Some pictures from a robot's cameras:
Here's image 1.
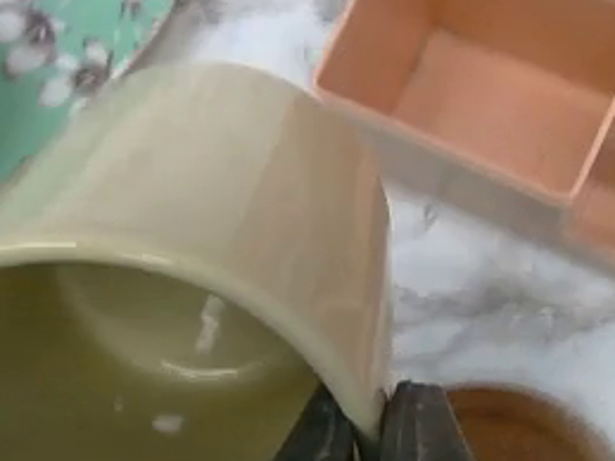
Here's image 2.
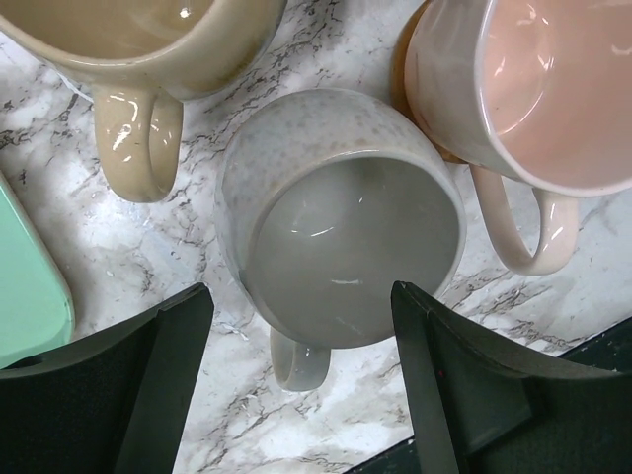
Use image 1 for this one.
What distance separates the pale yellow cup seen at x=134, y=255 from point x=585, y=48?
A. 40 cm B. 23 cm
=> B.
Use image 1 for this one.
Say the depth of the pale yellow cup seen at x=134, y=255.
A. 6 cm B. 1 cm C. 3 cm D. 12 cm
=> D.
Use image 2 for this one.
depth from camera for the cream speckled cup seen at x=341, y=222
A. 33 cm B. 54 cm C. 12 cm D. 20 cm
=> D.
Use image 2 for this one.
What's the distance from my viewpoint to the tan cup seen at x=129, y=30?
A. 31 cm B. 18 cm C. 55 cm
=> B.
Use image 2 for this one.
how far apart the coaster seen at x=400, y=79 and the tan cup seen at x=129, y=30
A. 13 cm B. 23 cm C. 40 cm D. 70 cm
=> A.
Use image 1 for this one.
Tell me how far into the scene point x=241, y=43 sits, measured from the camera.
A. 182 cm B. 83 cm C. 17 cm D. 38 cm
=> D.
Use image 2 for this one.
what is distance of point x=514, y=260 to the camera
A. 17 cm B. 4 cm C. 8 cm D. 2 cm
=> A.
